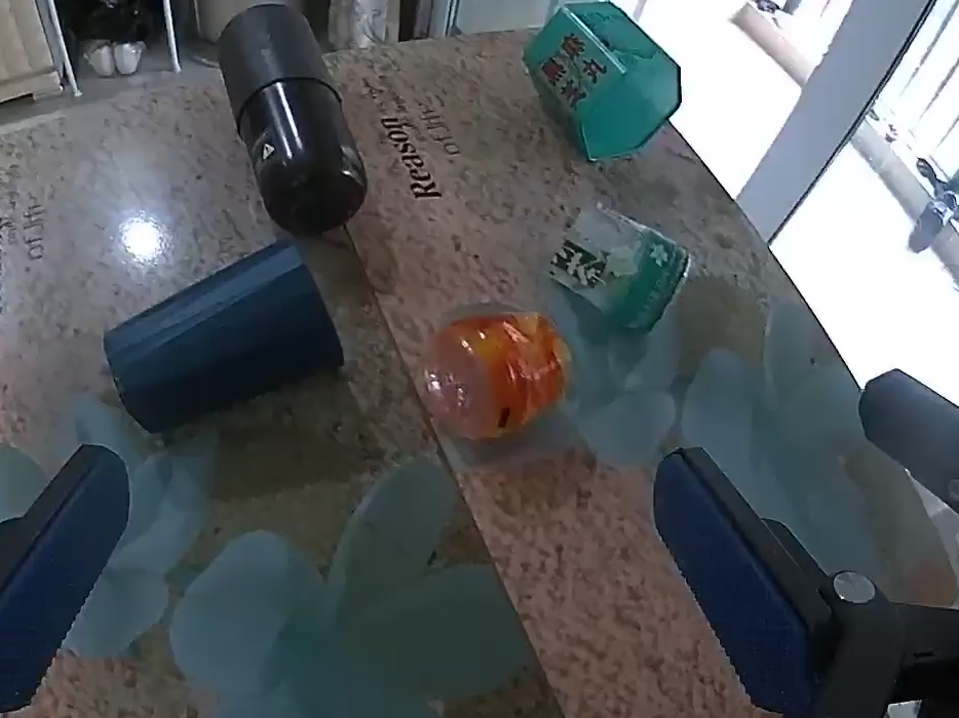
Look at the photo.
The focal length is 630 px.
Which way does the black flask located at x=292, y=119 slide in the picture if it's pulled toward the green-labelled jar located at x=620, y=268, right or left? Right.
If I nudge the green-labelled jar located at x=620, y=268 closer to the black flask located at x=292, y=119, which way does it travel in the photo, left or right? Left.
If the dark blue cup located at x=222, y=336 were packed so it is in the same image column as the orange jar located at x=497, y=372, would that mean pushing it right? Yes.
